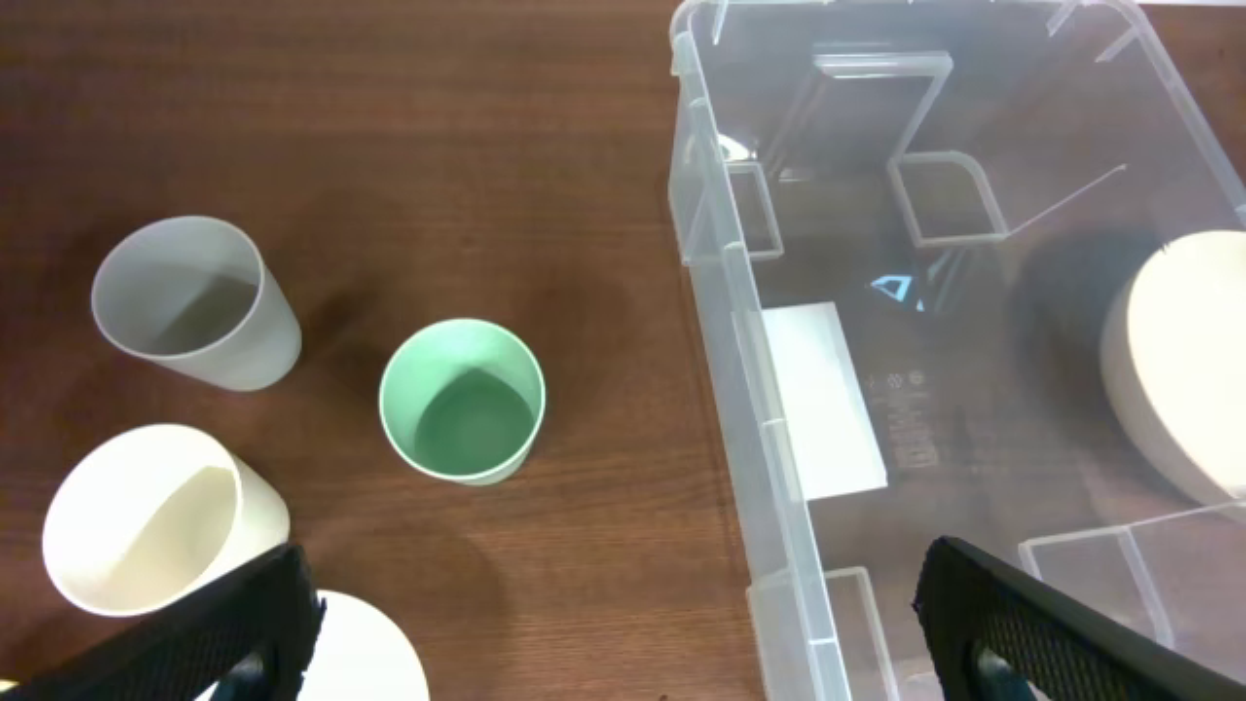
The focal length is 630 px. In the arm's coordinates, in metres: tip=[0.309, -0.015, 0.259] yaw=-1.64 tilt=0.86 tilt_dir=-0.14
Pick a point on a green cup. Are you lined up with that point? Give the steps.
Green cup: at (460, 380)
Spot straight below the gripper: (578, 606)
Offset right in the picture ~ -0.072 m
Offset up in the picture ~ 0.118 m
Picture right, in the arm's axes = (cos(yaw), sin(yaw)) = (cos(-1.64), sin(-1.64)) = (-0.069, -0.998)
Picture up, in the arm's axes = (-sin(yaw), cos(yaw)) = (0.998, -0.069)
Move = offset right * picture right + offset up * picture up = -0.072 * (-0.069, -0.998) + 0.118 * (0.998, -0.069) = (0.123, 0.064) m
Goal = tip + move = (0.309, -0.015) + (0.123, 0.064) = (0.432, 0.049) m
Length of the move = sqrt(0.123**2 + 0.064**2) = 0.139 m
Lined up (within 0.02 m)? 0.139 >= 0.02, so no
